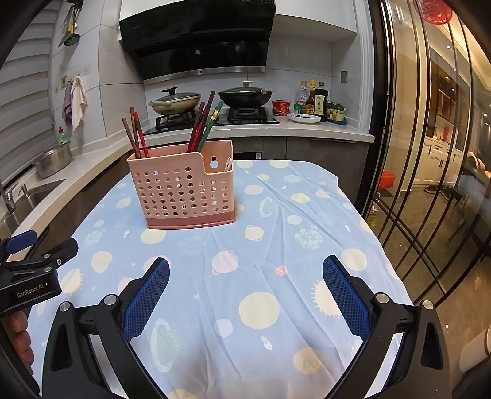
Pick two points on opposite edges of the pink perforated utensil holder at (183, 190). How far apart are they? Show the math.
Actual size ≈ 15.9 cm
Opposite edges: (178, 144), (188, 228)
Size in pixels = √((188 − 178)² + (228 − 144)²) = 85 px
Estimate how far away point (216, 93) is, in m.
1.20
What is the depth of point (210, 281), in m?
0.25
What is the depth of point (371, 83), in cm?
73.2
